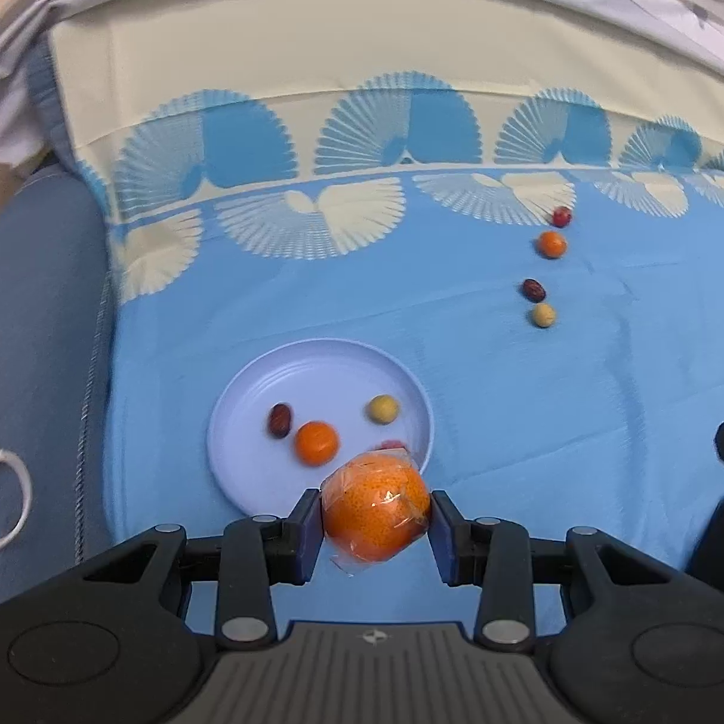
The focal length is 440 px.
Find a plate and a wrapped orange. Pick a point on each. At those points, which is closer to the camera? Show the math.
Plate: pixel (248, 406), depth ≈ 41.0 cm
Wrapped orange: pixel (376, 514), depth ≈ 12.8 cm
Compare the depths: 12.8 < 41.0
Closer: wrapped orange
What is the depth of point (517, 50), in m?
0.53
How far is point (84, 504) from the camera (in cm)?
31.7
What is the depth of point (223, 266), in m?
0.54
